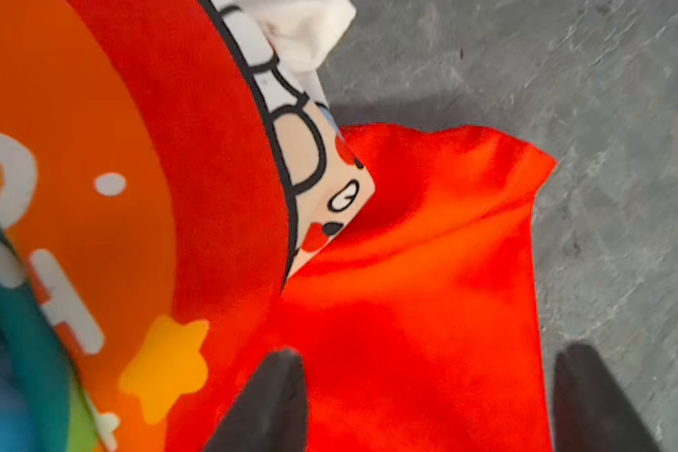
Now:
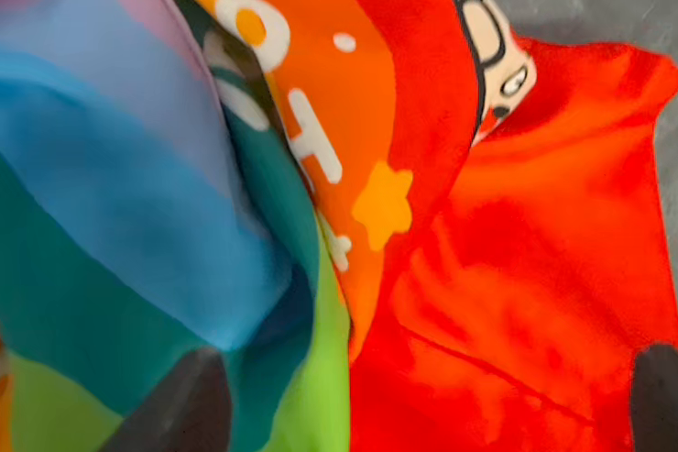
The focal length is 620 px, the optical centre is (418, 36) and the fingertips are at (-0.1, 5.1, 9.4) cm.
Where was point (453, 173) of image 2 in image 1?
[268, 309]
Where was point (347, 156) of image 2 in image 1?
[111, 319]
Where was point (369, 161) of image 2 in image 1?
[144, 320]
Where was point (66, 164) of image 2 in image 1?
out of view
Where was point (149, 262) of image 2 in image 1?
out of view
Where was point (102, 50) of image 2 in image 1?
out of view
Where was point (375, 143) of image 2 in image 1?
[151, 298]
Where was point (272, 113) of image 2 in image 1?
[24, 270]
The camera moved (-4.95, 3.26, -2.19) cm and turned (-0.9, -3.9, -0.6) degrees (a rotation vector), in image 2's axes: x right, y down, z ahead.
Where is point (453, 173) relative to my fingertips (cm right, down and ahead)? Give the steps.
In image 1: (268, 309)
Lens distortion: small
Corrected for the turn = (268, 309) rotated by (0.9, 3.9, 0.6) degrees = (310, 292)
Disparity in x = 310 - 453 = -143 px
Pixels from centre = 310 - 418 = -108 px
Depth = (focal length * move right - pixels from centre * move ahead) / disparity = (620 * (-4.95) - (-108) * (-2.19)) / (-143) = (-3069 - 236.52) / (-143) = -3305.52 / (-143) = 23.1 cm
Right of the camera ≈ 1.3 cm
Down from the camera ≈ 4.8 cm
Offset = (right, down, depth) - fingertips = (1.3, 4.8, 23.1) - (-0.1, 5.1, 9.4) = (1.4, -0.3, 13.7) cm
If I closed now, would that point be between the fingertips? no
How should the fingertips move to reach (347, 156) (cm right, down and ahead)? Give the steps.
In image 1: (111, 319)
Lens distortion: small
Corrected for the turn = (111, 319) rotated by (0.9, 3.9, 0.6) degrees = (161, 296)
Disparity in x = 161 - 347 = -186 px
Pixels from centre = 161 - 418 = -257 px
Depth = (focal length * move right - pixels from centre * move ahead) / disparity = (620 * (-4.95) - (-257) * (-2.19)) / (-186) = (-3069 - 562.83) / (-186) = -3631.83 / (-186) = 19.5 cm
Right of the camera ≈ -2.2 cm
Down from the camera ≈ 3.5 cm
Offset = (right, down, depth) - fingertips = (-2.2, 3.5, 19.5) - (-0.1, 5.1, 9.4) = (-2.1, -1.6, 10.1) cm
If I closed now, would that point be between the fingertips? no
